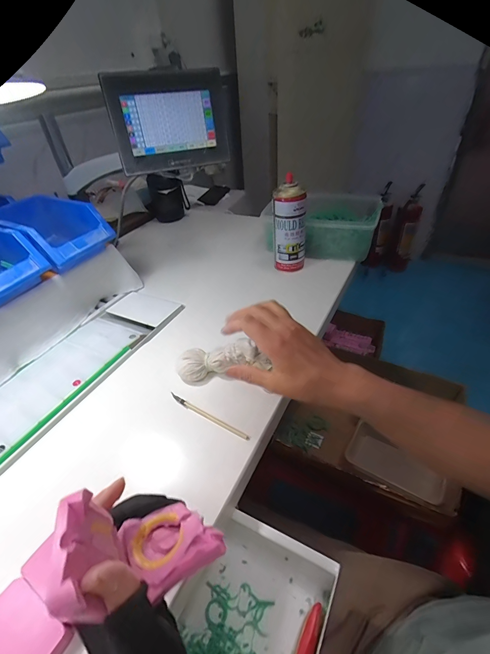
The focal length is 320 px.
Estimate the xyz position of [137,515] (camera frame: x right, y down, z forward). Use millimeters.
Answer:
(-85, 148, 252)

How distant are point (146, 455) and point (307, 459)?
1.086 feet

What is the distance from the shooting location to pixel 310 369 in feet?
1.040

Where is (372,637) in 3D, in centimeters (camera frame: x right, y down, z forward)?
(13.6, 33.1, 34.4)

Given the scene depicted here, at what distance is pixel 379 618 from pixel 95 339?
53.3 cm

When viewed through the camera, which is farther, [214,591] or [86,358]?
[86,358]

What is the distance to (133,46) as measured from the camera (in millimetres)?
1099

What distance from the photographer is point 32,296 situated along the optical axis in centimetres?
49.7

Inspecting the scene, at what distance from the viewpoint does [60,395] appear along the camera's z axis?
0.451 m

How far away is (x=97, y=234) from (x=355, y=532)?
752 millimetres

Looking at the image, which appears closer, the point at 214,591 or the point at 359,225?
the point at 214,591

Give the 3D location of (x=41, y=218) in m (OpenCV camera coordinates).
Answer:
(-0.398, -0.213, 0.629)

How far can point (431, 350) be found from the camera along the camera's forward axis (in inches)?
67.64

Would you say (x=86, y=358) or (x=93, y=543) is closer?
(x=93, y=543)

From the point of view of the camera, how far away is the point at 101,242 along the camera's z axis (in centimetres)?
55.4

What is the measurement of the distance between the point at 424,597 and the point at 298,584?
147 millimetres

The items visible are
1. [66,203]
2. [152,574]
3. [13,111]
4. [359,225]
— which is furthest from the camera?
[13,111]

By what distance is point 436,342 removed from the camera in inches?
66.04

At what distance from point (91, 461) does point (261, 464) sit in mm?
352

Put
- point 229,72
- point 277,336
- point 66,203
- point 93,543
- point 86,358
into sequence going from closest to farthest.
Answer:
point 93,543 < point 277,336 < point 86,358 < point 66,203 < point 229,72

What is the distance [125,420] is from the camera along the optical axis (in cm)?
66.9

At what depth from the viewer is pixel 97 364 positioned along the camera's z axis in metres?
0.497

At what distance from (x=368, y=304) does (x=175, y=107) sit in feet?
4.777
